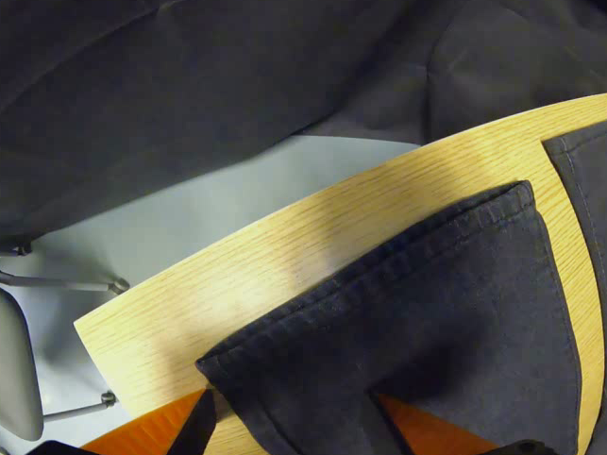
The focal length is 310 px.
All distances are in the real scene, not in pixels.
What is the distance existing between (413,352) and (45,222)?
3.648 ft

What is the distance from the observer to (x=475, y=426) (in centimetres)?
11.4

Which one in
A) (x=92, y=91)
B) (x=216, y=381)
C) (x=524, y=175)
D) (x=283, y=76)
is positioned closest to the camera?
(x=216, y=381)

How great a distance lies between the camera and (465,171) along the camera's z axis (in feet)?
0.477

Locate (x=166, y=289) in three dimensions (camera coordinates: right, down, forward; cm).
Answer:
(-6.2, 3.0, 12.4)

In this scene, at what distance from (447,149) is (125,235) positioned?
3.333 feet

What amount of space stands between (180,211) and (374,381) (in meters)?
0.905

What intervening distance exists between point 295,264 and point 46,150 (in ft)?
2.195

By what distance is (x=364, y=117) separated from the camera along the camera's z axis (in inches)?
32.89

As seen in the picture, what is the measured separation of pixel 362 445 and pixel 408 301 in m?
0.088

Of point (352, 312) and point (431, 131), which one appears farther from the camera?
point (431, 131)

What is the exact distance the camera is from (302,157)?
925 mm

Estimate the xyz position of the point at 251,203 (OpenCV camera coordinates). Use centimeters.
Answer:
(-15.8, -8.6, 91.7)

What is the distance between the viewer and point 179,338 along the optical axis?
0.398 ft

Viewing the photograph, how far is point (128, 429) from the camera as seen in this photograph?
7.6 centimetres

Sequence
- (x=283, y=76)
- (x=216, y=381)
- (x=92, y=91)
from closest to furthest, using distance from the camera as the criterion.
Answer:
1. (x=216, y=381)
2. (x=92, y=91)
3. (x=283, y=76)

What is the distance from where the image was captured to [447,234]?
0.427 feet

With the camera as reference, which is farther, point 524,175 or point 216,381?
point 524,175

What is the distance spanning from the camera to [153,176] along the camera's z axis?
74.9cm

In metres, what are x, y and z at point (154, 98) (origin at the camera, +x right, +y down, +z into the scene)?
(-0.271, -0.289, 0.474)

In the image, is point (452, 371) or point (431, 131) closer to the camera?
point (452, 371)

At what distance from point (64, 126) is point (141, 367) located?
0.585 m

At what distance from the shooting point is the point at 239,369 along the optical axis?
0.118m
